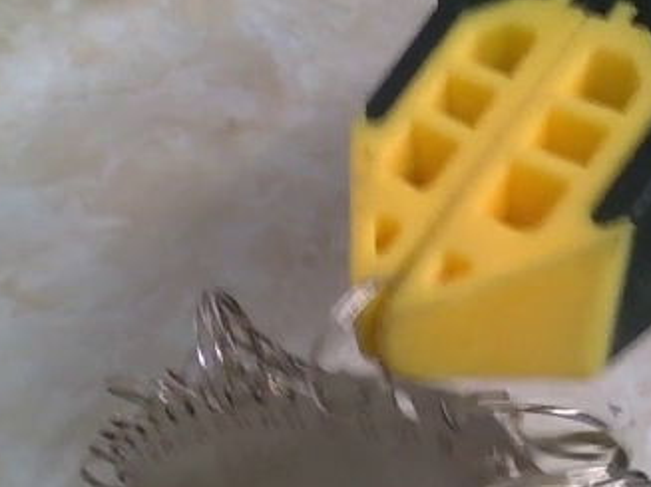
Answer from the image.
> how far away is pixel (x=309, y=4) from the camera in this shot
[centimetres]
47.5 cm
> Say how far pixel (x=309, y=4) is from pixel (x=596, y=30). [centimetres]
37.2 cm
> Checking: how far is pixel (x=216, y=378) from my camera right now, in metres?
0.137 m
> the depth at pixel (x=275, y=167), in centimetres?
36.9 cm
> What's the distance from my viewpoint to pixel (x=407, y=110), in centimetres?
13.1 cm
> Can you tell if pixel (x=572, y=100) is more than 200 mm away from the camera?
no
